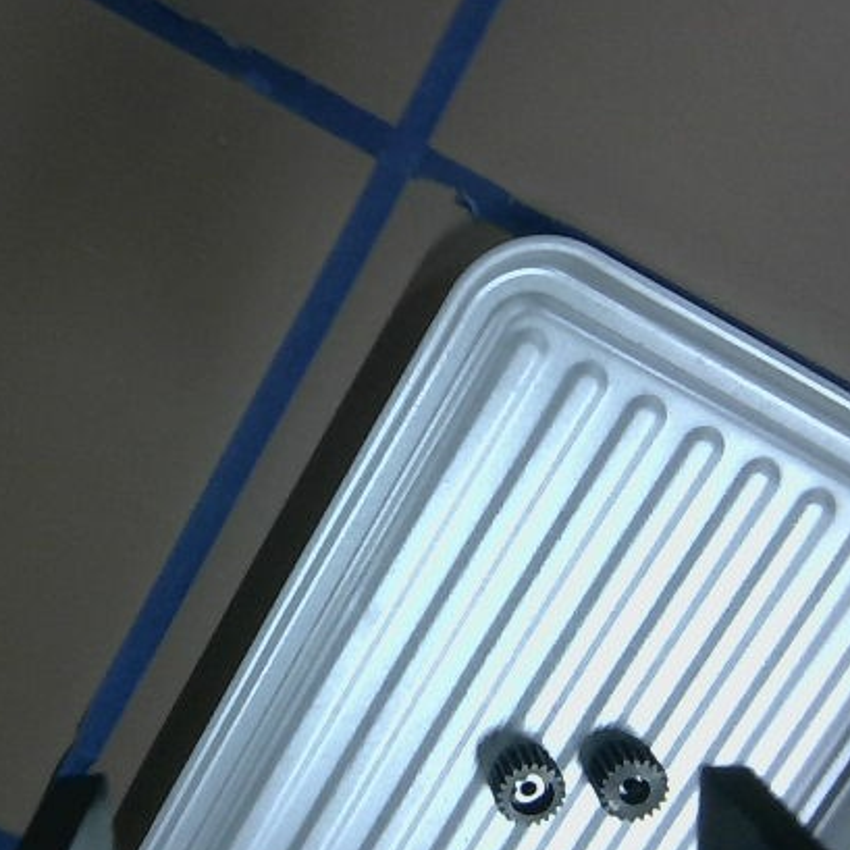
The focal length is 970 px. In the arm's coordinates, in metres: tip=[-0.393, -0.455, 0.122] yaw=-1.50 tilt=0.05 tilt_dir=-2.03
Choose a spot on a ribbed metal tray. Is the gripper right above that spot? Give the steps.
Ribbed metal tray: at (593, 506)
Going straight down, the gripper lands at: (348, 583)
Gap right in the image ≈ 0.072 m
Gap up in the image ≈ 0.021 m
Image right, in the arm's axes = (cos(yaw), sin(yaw)) = (cos(-1.50), sin(-1.50)) = (0.071, -0.997)
Image up, in the arm's axes = (-sin(yaw), cos(yaw)) = (0.997, 0.071)
Move = gap right · image right + gap up · image up = 0.072 · (0.071, -0.997) + 0.021 · (0.997, 0.071) = (0.026, -0.070) m
New position = tip + move = (-0.393, -0.455) + (0.026, -0.070) = (-0.367, -0.525) m
Length of the move = √(0.026² + (-0.070)²) = 0.075 m
Lined up (within 0.02 m)? 0.075 ≥ 0.02, so no
